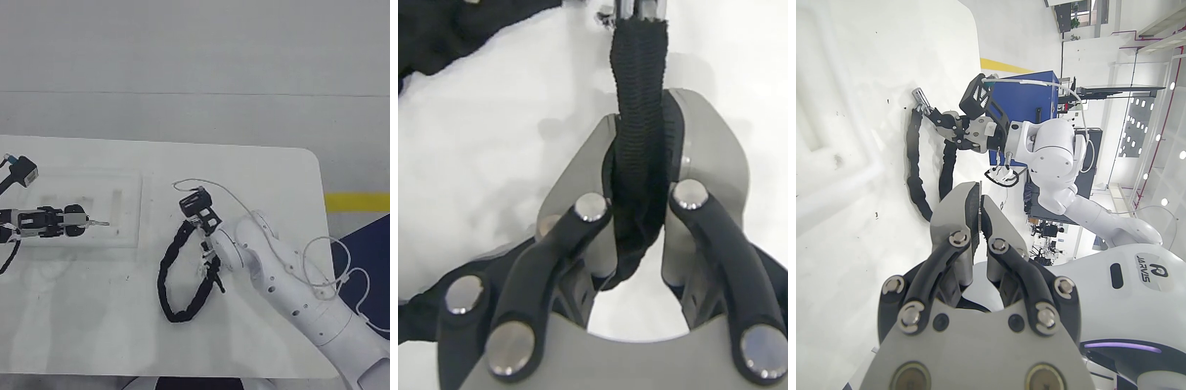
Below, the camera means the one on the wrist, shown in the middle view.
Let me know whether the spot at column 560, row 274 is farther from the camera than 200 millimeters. no
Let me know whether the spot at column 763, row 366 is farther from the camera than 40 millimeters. yes
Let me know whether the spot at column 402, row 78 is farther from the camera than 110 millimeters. yes
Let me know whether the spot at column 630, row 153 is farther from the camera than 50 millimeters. yes
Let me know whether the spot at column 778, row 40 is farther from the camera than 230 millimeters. no
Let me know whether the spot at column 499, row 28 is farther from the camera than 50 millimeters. yes
